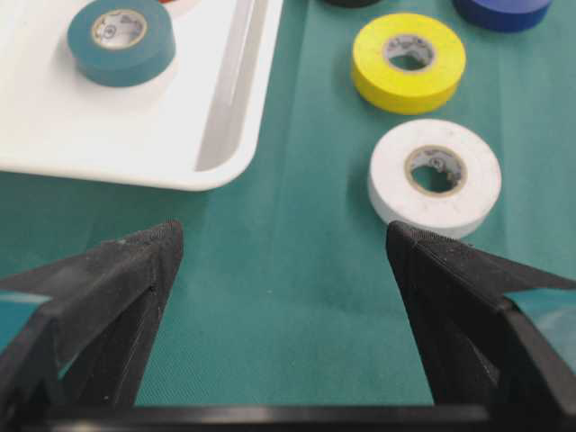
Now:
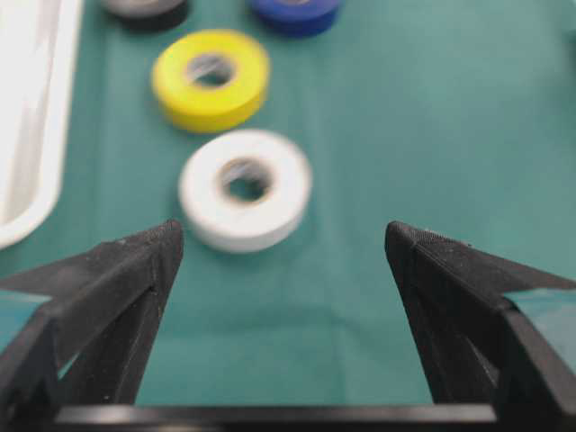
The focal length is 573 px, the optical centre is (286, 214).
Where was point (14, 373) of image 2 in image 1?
on the gripper
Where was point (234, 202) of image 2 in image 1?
[421, 189]
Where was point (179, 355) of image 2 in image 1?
[345, 331]
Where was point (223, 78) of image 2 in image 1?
[419, 63]
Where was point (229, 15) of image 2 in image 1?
[428, 1]
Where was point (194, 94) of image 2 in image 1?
[389, 73]
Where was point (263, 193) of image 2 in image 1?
[450, 187]
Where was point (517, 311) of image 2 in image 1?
on the gripper
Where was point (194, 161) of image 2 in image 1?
[384, 141]
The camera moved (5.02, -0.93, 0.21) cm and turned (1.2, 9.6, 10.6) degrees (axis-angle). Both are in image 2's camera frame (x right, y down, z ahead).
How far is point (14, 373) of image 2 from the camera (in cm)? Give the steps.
Same point in image 1: it moves with the camera, so can't triangulate
Depth by eye ≈ 9.1 cm
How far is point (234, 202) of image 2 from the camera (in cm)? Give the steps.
Same point in image 1: (421, 189)
Lens distortion: small
With the camera's turn undone = (421, 189) rotated by (-1.2, -9.6, -10.6) degrees = (317, 186)
Disparity in x = 317 − 234 = 83 px
Pixels from centre = 317 − 286 = 31 px
Depth = (focal length × move right − pixels from centre × move ahead) / disparity = (573 × 5.02 − 31 × 0.21) / 83 = (2876.46 − 6.51) / 83 = 2869.95 / 83 = 34.6 cm
